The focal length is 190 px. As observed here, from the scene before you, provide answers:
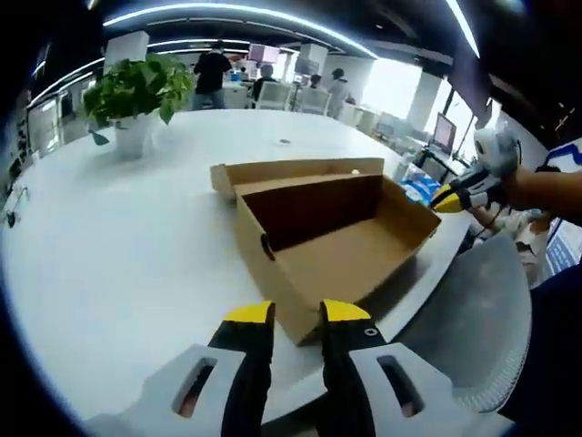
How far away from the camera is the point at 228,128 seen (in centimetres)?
64.0

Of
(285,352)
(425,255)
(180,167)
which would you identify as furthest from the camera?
(180,167)

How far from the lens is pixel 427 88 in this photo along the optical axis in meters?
3.121

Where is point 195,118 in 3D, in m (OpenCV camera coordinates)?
(-0.471, -0.446, 0.700)

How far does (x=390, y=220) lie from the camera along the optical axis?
363 millimetres

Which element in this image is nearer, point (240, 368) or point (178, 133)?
point (240, 368)

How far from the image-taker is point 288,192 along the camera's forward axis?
242 millimetres

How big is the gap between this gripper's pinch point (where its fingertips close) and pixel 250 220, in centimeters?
8.6

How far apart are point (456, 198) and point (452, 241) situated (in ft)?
0.896

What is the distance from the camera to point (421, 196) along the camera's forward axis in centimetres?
47.2

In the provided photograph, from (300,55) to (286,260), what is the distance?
7.063 metres

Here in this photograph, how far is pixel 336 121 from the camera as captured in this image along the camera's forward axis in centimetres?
121.6

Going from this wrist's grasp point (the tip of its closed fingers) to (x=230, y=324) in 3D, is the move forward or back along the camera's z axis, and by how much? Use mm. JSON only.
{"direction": "back", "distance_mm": 47}

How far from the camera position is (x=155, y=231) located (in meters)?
0.234

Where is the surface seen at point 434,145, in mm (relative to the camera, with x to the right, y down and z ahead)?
(776, -408, 837)

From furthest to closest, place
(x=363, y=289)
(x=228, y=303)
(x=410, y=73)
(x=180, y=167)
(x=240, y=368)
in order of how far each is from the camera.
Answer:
(x=410, y=73) → (x=180, y=167) → (x=363, y=289) → (x=228, y=303) → (x=240, y=368)

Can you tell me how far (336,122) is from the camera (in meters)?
1.200

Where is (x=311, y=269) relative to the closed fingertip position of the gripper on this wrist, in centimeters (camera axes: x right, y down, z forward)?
(2.0, 2.1, 13.1)

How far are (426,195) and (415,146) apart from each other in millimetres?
2160

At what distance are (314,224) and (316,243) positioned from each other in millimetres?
33

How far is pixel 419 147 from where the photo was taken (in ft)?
6.626

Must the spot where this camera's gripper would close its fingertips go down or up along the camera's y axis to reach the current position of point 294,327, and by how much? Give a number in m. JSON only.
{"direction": "down", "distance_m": 0.054}

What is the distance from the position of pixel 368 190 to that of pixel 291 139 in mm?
414

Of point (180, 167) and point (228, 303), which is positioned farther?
point (180, 167)

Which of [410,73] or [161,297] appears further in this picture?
[410,73]

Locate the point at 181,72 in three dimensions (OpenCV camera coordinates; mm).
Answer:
(-341, -420, 358)

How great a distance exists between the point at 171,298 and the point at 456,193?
1.393ft
